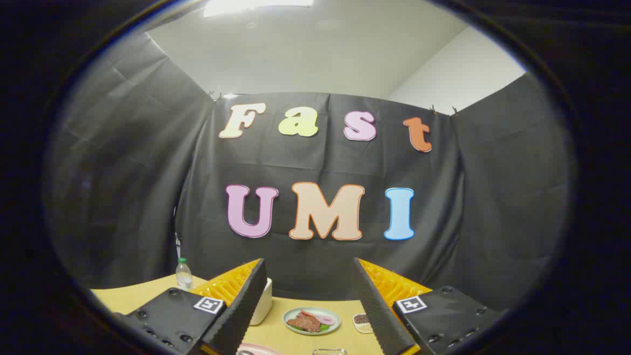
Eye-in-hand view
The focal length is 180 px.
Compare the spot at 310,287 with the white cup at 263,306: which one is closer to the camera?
The white cup at 263,306.
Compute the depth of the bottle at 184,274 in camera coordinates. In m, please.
0.390 m.
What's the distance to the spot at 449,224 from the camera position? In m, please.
0.695 m.
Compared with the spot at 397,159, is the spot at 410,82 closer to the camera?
No.
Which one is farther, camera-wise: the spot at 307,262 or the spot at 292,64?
The spot at 292,64.
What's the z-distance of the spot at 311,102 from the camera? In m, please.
1.103 m.
